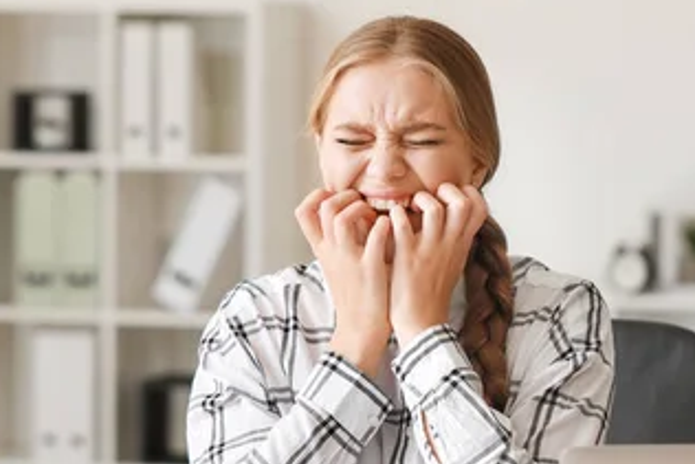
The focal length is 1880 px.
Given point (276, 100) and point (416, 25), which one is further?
point (276, 100)

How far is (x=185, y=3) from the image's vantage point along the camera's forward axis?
4756mm

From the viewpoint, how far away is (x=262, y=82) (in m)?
4.48

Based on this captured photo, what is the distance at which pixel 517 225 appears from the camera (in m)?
4.71

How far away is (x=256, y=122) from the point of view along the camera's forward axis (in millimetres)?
4454

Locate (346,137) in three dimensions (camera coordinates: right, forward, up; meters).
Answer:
(0.00, 2.00, 0.10)

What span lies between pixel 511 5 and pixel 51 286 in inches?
52.5

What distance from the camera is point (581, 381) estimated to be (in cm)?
197

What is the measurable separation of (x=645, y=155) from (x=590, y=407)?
2.78 m

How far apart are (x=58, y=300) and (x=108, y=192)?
11.8 inches

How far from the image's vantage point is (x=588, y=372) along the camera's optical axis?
1972mm

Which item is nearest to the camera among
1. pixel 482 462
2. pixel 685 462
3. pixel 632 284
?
pixel 685 462

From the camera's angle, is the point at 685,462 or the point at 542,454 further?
the point at 542,454

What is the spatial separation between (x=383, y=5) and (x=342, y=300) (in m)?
2.89

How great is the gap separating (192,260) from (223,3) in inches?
25.9

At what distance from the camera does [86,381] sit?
4543 mm

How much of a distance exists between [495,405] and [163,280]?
107 inches

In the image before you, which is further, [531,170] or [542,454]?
[531,170]

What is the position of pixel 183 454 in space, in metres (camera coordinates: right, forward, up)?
(-0.40, 4.58, -0.54)

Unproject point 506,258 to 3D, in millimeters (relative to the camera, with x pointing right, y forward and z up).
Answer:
(175, 2051, -29)

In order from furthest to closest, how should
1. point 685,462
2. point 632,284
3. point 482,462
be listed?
point 632,284 → point 482,462 → point 685,462

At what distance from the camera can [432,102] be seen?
200 cm

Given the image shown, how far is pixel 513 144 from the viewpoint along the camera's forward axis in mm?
4701
